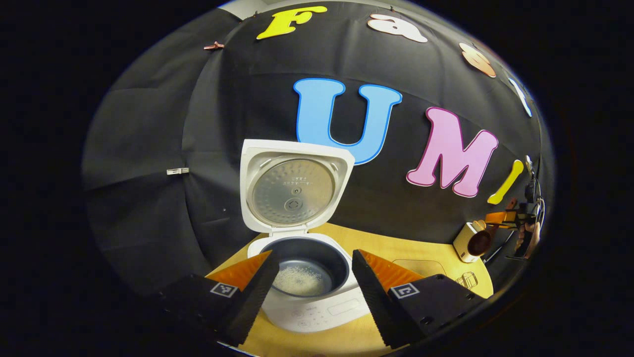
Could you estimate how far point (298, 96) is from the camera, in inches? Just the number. 17.5
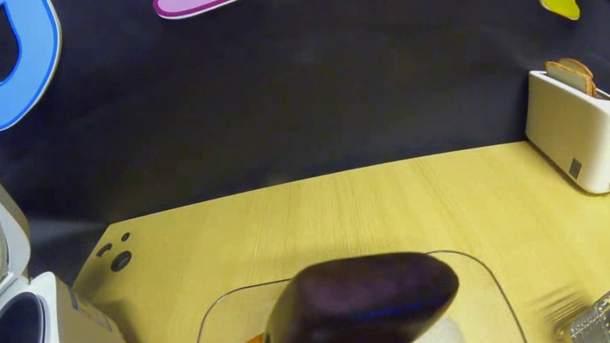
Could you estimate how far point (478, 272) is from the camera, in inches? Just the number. 9.8
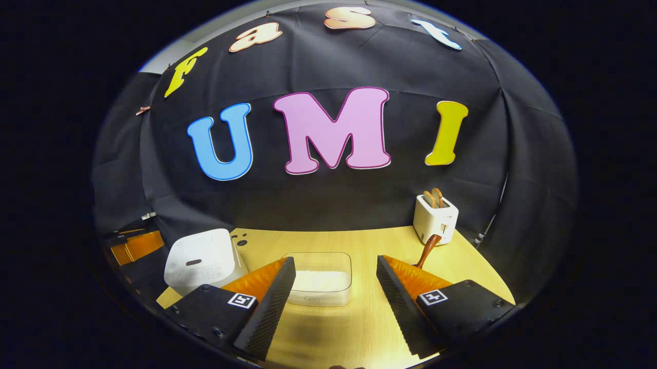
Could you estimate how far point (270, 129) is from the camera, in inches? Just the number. 19.4
